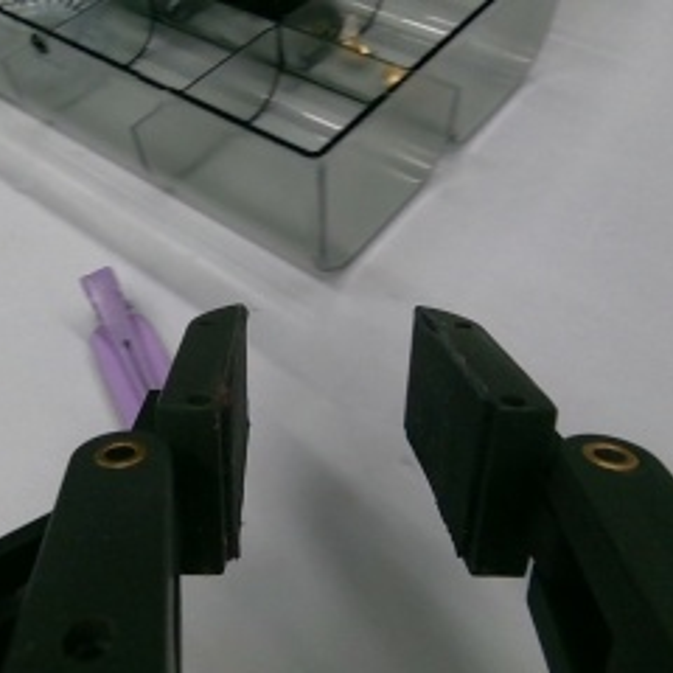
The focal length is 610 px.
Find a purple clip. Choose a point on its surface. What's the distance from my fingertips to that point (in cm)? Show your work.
Where the fingertips would meet: at (327, 371), depth ≈ 11.2 cm
Purple clip: at (124, 343), depth ≈ 14.4 cm
Ahead = object depth - fingertip depth = 14.4 - 11.2 = 3.2 cm
Right of the fingertips ≈ -4.5 cm
Down from the fingertips ≈ -0.5 cm
Straight-line distance = sqrt(ahead^2 + right^2 + down^2) = sqrt(3.2^2 + (-4.5)^2 + (-0.5)^2) = 5.5 cm
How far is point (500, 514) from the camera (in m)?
0.07
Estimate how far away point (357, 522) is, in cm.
12.3
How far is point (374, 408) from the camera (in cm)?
13.7
